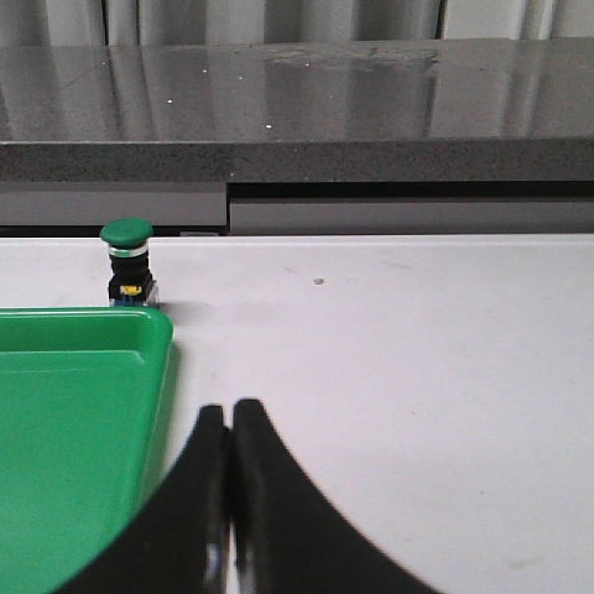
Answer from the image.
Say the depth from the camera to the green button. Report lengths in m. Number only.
0.437
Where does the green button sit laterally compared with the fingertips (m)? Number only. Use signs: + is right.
-0.079
